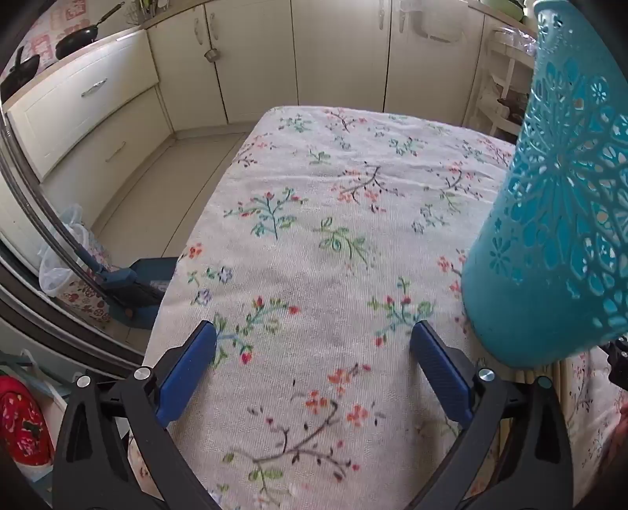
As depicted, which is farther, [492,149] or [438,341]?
[492,149]

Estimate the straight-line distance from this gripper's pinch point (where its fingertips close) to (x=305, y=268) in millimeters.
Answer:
28

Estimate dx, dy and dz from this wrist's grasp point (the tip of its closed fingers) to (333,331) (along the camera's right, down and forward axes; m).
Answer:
(0.011, 0.004, -0.014)

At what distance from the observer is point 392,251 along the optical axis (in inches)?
5.64

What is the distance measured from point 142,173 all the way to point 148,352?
125.2cm

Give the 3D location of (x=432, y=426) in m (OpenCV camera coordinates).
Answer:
(0.058, 0.084, 0.084)

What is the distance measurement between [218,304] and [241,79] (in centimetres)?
110.1

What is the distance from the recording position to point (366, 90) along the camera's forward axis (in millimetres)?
812

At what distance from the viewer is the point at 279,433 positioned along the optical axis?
8.7 centimetres

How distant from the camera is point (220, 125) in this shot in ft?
3.45

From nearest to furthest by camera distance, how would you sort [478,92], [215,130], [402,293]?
[402,293] → [478,92] → [215,130]

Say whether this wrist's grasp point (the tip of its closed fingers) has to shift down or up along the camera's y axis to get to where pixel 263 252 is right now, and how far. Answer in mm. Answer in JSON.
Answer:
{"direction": "up", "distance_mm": 36}

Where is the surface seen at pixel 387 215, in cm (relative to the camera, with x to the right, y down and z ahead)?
(5.1, -2.7, 15.9)

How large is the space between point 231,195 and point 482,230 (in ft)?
0.56

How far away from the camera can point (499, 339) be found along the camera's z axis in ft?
0.30

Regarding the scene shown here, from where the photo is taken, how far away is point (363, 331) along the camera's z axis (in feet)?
0.38

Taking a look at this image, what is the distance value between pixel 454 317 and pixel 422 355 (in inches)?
1.54

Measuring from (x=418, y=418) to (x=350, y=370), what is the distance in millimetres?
44

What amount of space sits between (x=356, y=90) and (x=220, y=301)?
1018mm

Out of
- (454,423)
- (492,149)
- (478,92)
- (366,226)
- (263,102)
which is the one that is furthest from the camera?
(263,102)

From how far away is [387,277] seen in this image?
0.437 ft

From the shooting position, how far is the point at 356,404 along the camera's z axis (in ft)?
0.31

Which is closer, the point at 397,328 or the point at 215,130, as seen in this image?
the point at 397,328

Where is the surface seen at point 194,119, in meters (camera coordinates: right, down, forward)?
(-0.629, -0.717, 1.017)

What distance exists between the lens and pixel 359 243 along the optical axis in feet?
0.48

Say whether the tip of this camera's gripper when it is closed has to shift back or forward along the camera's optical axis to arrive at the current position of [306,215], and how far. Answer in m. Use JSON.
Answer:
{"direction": "forward", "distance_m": 0.029}

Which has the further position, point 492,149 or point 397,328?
point 492,149
